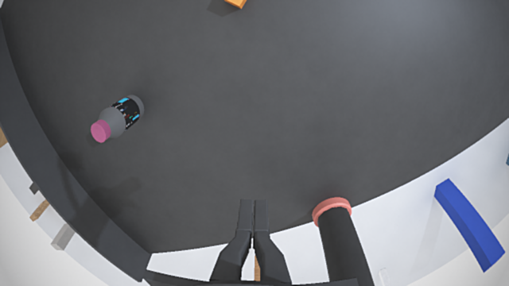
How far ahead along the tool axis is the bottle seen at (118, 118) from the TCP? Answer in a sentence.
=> The gripper's remaining advance to be level with the bottle seen at (118, 118) is 134 millimetres.
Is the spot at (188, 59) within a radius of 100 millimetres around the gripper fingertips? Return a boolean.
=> false
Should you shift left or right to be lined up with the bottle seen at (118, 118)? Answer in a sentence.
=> To grasp the bottle seen at (118, 118), the jaws have to slide left.
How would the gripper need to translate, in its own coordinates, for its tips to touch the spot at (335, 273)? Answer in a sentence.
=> My fingers reach the spot at (335, 273) once I move 133 millimetres to the right, 216 millimetres down and 36 millimetres forward.
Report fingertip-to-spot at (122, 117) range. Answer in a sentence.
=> Right now, the spot at (122, 117) is 245 millimetres from the gripper tips.
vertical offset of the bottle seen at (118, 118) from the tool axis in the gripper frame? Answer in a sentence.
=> The TCP, moving up or down in the tool frame to center on the bottle seen at (118, 118), needs to go 13 millimetres up.
